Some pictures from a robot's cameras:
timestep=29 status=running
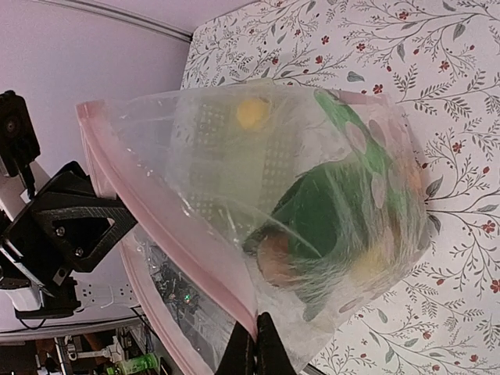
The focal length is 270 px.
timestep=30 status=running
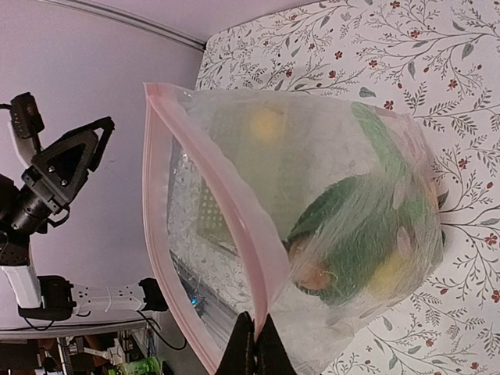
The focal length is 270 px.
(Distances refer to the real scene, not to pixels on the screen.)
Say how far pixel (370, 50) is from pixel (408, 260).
361 mm

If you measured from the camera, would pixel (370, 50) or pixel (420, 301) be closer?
pixel (420, 301)

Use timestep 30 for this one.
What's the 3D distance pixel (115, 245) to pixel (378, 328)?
771 mm

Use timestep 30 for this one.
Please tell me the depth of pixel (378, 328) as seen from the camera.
333 mm

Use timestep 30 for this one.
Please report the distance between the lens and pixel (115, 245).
771 mm

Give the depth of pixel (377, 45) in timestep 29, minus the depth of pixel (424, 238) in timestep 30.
159 mm

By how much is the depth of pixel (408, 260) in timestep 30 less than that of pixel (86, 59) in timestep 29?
435 mm

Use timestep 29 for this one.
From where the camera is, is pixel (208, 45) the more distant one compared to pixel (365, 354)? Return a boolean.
true

